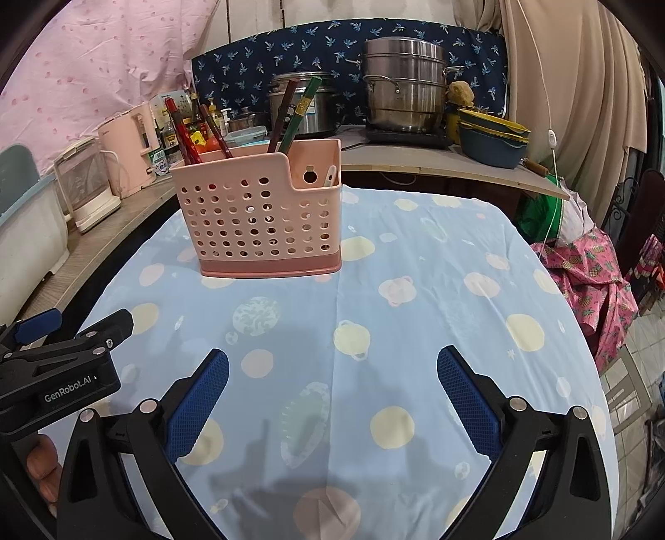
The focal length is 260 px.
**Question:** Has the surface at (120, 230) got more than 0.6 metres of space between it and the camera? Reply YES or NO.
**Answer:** NO

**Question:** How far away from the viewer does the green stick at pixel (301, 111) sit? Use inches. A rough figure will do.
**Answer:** 7 inches or so.

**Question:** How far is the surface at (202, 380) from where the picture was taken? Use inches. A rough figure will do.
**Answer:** Roughly 3 inches from the viewpoint.

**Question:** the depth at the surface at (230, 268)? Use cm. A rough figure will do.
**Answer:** 30 centimetres, roughly.

